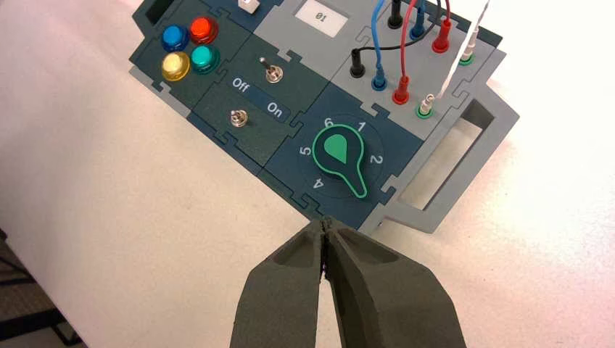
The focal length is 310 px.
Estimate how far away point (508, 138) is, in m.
0.32
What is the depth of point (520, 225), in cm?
30.3
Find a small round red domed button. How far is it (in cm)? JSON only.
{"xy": [204, 28], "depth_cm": 31.9}
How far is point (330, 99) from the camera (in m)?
0.28
